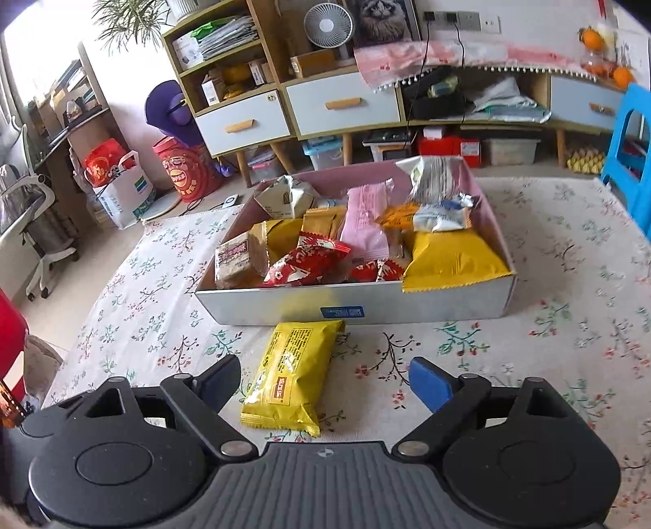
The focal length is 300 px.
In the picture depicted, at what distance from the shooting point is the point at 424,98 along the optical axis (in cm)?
79.2

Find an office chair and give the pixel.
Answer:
(26,225)

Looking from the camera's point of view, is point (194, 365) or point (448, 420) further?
point (194, 365)

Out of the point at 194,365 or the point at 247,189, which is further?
the point at 247,189

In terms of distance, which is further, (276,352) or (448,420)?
(276,352)

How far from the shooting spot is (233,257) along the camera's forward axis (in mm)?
237

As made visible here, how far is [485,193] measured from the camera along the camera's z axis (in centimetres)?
31.5

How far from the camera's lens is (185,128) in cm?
106.2

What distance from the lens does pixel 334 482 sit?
0.047 meters

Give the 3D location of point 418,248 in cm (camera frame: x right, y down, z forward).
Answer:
(6.3, -2.7, 20.4)

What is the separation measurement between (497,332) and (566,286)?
90 millimetres

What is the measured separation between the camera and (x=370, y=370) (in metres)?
0.205

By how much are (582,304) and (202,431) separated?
0.274 meters

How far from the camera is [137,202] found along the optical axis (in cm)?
139.3

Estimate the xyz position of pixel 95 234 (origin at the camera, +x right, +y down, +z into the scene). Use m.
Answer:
(-1.566, -0.356, 1.580)

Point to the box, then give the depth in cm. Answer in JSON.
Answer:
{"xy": [407, 303], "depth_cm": 20.3}

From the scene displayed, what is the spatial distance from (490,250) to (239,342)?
215 millimetres

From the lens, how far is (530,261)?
0.764 feet

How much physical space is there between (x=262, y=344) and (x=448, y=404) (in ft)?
0.642
